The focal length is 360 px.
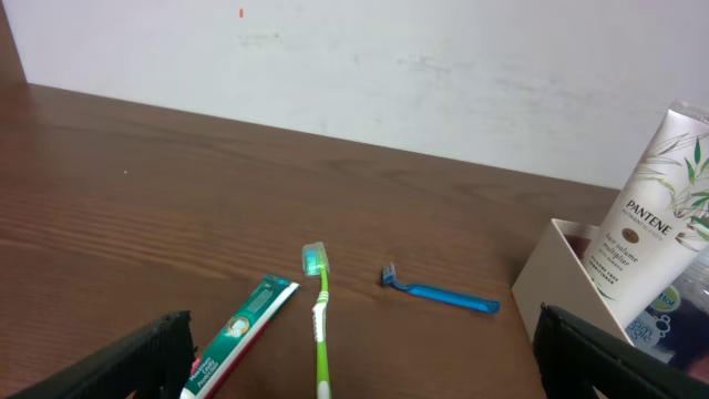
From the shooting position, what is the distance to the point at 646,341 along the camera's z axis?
261 mm

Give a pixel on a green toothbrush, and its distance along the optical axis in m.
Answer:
(322, 323), 0.285 m

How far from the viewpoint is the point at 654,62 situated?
1.730ft

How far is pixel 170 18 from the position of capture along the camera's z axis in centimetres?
52.5

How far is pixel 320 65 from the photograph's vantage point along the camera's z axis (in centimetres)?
55.2

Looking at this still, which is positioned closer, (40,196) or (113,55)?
(40,196)

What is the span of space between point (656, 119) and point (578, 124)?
12.0 cm

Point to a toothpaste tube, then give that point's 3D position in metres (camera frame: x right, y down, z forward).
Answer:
(238, 334), at (-0.083, 0.094, 0.252)

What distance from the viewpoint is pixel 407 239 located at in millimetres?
409

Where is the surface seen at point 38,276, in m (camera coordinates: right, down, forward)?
(-0.253, 0.060, 0.282)

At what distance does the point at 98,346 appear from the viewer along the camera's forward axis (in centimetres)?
24.4

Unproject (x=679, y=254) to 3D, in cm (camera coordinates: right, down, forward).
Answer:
(19.8, 3.3, 21.8)

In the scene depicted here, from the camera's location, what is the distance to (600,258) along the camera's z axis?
255 millimetres

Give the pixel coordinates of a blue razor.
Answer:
(443, 293)

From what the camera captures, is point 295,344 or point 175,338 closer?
point 175,338

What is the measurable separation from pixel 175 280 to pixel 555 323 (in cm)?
29.9

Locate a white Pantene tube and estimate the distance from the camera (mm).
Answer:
(648, 223), 228 mm

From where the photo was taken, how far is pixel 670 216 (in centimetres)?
21.9

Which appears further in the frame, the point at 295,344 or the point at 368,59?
the point at 368,59

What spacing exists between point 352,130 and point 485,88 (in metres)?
0.22

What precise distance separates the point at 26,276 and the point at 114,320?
0.09 m
